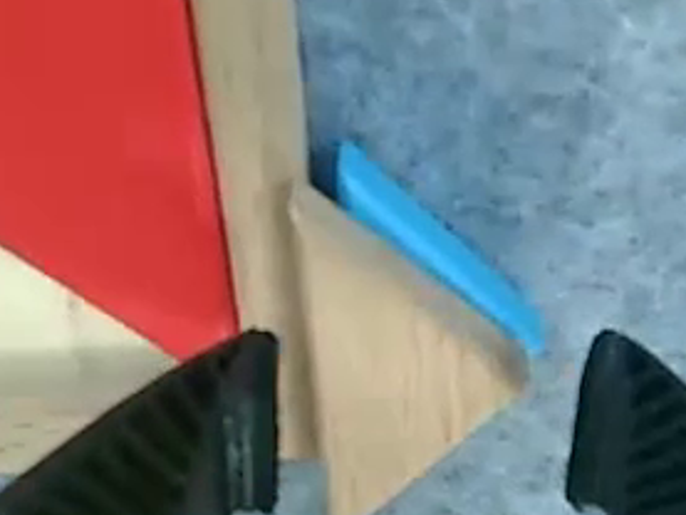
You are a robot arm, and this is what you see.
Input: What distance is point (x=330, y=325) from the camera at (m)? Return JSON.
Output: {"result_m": 0.127}
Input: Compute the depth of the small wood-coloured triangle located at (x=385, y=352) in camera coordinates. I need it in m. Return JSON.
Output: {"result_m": 0.129}
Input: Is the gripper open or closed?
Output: The gripper is open, with its two fingers apart.
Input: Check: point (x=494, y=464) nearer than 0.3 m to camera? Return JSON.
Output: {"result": true}
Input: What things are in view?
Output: There is a red panel, some wood-coloured pieces including a triangular one, a blue strip-like object, and two black gripper fingers on a blue-grey surface.
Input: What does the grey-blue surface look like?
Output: It has a mottled pattern of lighter and darker patches.
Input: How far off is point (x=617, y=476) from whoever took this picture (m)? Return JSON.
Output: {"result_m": 0.100}
